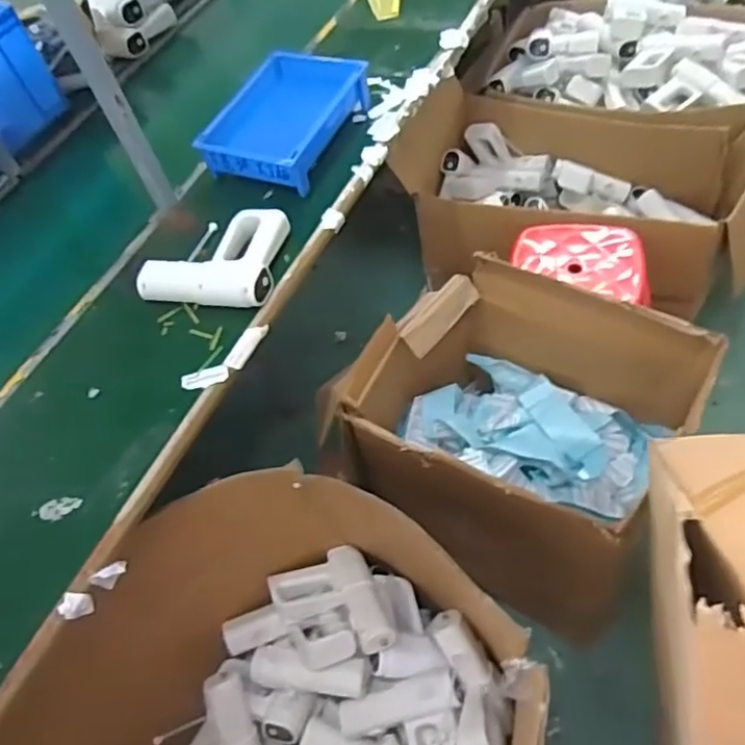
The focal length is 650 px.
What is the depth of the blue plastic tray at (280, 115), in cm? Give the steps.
Edges: (194, 147), (368, 65)
Actual size ≈ 35.9 cm
Size in pixels = √((368 − 194)² + (147 − 65)²) = 192 px
Distance from the camera = focal length × actual size ÷ size in pixels = 650 × 35.9 ÷ 192 = 121.5 cm
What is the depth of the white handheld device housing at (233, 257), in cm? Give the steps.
Edges: (136, 279), (273, 279)
Actual size ≈ 22.5 cm
Size in pixels = 273 − 136 = 137 px
Distance from the camera = focal length × actual size ÷ size in pixels = 650 × 22.5 ÷ 137 = 106.8 cm
